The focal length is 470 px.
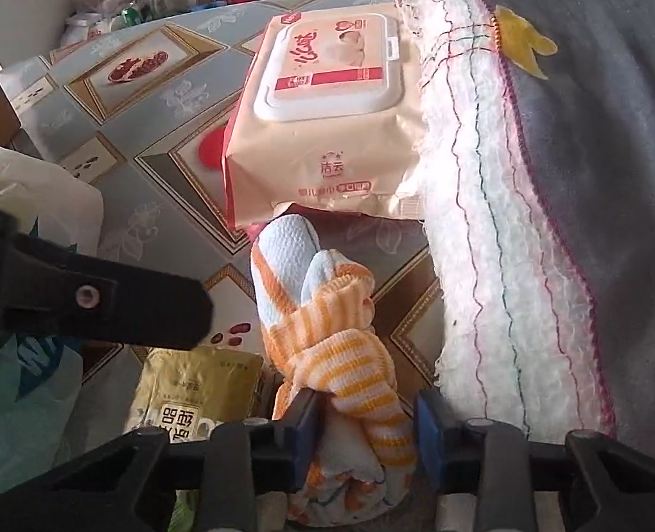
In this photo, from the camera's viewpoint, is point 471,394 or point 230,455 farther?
point 471,394

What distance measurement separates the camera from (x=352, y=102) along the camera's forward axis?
0.237m

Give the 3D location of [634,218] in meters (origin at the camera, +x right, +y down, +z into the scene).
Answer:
(0.125, -0.021, 0.168)

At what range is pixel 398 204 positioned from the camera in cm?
23.5

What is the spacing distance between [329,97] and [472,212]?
106mm

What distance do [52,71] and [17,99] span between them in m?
0.057

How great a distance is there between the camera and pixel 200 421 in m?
0.173

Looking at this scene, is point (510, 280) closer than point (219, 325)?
Yes

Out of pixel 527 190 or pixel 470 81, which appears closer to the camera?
pixel 527 190

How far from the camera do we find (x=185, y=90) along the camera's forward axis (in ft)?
1.263

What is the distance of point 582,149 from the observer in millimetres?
185

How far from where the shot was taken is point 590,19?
259 millimetres

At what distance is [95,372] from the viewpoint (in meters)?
0.225

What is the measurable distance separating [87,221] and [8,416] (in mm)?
125

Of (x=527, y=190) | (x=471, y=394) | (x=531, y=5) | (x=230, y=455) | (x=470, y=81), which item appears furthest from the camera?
(x=531, y=5)

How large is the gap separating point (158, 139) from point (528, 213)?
281 millimetres

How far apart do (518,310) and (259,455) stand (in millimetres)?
102

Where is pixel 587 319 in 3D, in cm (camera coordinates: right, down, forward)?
(8.3, 1.6, 13.8)

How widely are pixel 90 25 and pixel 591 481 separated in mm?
2061

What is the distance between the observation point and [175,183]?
12.11 inches

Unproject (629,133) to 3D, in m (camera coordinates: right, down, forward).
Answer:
(0.147, -0.068, 0.197)

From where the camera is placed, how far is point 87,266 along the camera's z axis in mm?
97

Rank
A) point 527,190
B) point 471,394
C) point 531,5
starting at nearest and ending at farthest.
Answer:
point 471,394, point 527,190, point 531,5
